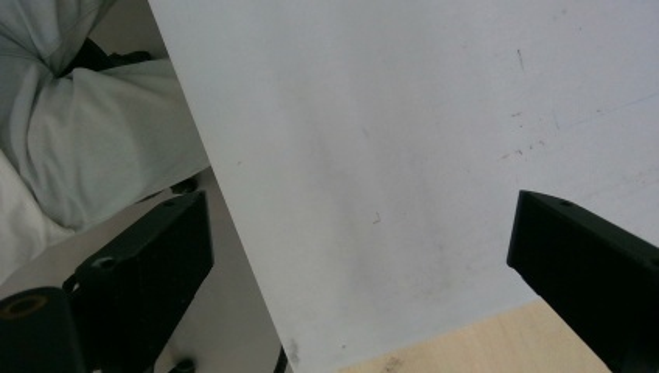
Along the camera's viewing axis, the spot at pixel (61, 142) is 0.343 metres out.
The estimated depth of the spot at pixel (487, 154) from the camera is 0.248 metres.
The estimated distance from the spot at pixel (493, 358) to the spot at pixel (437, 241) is 0.108 metres.
